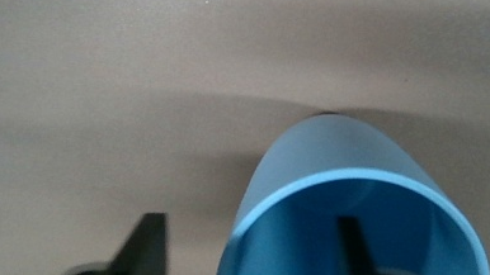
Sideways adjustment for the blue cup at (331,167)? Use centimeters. From here, 2.5 centimeters right.
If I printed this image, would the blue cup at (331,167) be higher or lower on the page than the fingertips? In the image, the blue cup at (331,167) appears higher than the fingertips.
